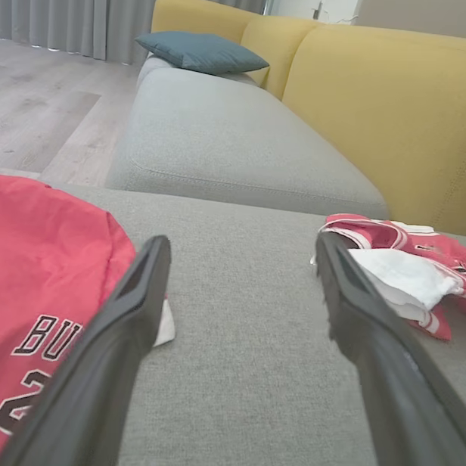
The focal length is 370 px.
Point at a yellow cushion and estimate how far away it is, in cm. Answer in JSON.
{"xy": [461, 116], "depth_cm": 67.3}
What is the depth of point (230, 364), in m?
0.251
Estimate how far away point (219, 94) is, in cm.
117.9
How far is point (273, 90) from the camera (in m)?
1.750
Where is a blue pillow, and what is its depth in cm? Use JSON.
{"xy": [201, 52], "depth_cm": 161.8}
